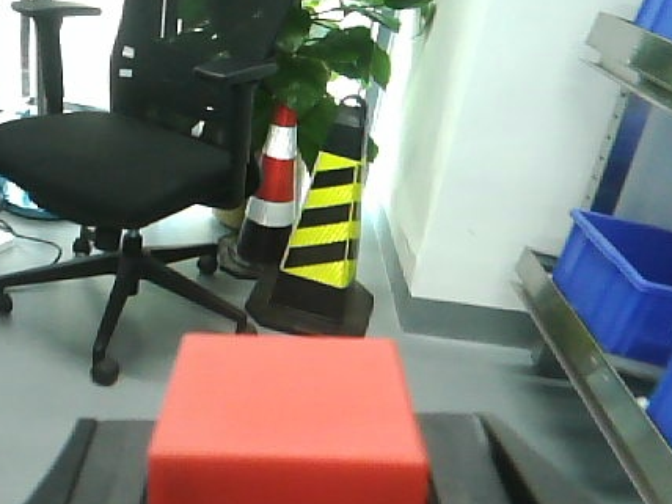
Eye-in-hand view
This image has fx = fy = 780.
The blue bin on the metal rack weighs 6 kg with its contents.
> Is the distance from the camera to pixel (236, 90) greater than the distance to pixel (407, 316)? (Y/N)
N.
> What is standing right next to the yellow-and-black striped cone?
A red-and-white traffic cone is standing right next to it.
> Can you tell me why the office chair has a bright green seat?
The office chair's seat is actually black, not green.
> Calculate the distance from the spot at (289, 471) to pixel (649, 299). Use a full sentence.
The Euclidean distance from the spot at (289, 471) to pixel (649, 299) measures 1.50 meters.
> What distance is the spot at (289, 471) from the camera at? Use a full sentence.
Looking through the camera, the spot at (289, 471) is about 0.08 meters away.
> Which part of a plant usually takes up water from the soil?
The roots
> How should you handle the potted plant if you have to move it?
I should hold it by its pot and keep it upright, so that the leaves and stems don't get damaged.
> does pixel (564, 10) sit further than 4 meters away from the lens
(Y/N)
N.
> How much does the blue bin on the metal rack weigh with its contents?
It weighs 6 kg with its contents.
